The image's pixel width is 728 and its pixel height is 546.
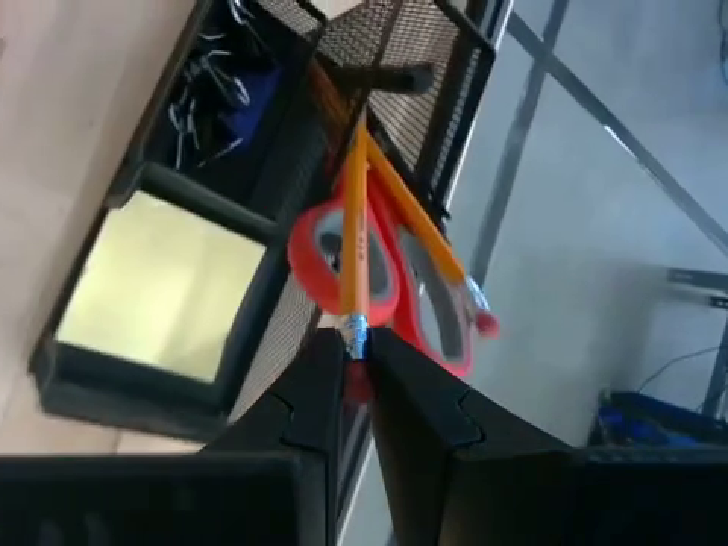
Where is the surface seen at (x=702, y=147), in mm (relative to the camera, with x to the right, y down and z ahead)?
(1742, -648, 2705)

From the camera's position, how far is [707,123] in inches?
106.28

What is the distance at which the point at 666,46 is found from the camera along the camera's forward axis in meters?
2.349

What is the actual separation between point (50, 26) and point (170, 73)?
52mm

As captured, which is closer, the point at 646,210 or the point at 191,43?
the point at 191,43

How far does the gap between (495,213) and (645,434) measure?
4.115ft

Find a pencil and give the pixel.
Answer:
[352,228]

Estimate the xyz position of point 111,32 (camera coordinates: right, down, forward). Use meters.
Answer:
(-0.114, -0.109, 0.210)

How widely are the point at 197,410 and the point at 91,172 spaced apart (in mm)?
134

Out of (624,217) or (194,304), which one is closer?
(194,304)

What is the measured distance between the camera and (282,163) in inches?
10.64

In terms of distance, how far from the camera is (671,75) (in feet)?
7.898

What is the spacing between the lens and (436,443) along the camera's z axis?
0.209 feet

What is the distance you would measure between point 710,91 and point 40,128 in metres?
3.243

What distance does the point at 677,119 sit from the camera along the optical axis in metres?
2.496

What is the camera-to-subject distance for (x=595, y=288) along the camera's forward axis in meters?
2.243

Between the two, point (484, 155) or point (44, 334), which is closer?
point (44, 334)

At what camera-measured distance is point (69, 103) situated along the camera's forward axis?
0.669ft
